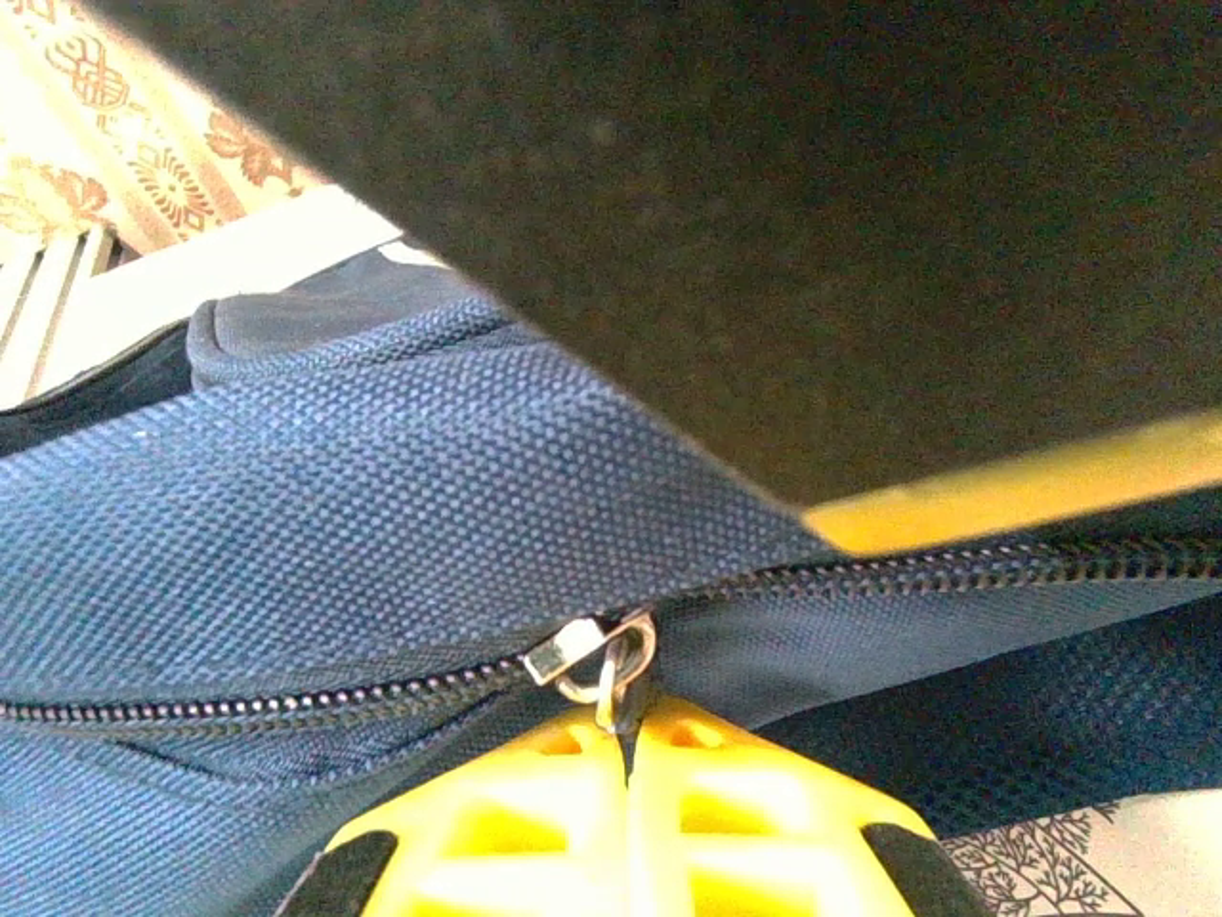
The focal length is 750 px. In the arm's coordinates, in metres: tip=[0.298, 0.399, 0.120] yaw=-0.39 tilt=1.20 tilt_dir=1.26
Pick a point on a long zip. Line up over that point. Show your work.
Long zip: at (1142, 558)
Going straight down, the gripper lands at: (626, 742)
Offset right in the image ≈ 0.056 m
Offset up in the image ≈ 0.005 m
Image right, in the arm's axes = (cos(yaw), sin(yaw)) = (cos(-0.39), sin(-0.39)) = (0.925, -0.380)
Image up, in the arm's axes = (-sin(yaw), cos(yaw)) = (0.380, 0.925)
Move = offset right × image right + offset up × image up = 0.056 × (0.925, -0.380) + 0.005 × (0.380, 0.925) = (0.054, -0.017) m
Goal = tip + move = (0.298, 0.399) + (0.054, -0.017) = (0.352, 0.382) m
Distance to move = √(0.054² + (-0.017)²) = 0.057 m
Lined up to begin with (within 0.02 m)? 0.057 ≥ 0.02, so no
